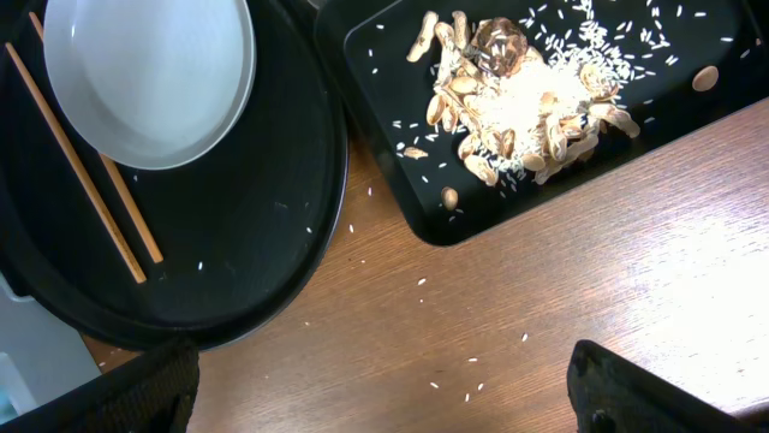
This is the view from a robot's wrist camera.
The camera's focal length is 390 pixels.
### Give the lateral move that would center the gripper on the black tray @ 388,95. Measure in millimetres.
right 4 mm

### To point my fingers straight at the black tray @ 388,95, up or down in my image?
up

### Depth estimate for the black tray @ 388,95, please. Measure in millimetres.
300 mm

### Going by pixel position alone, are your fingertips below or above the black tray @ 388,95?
below

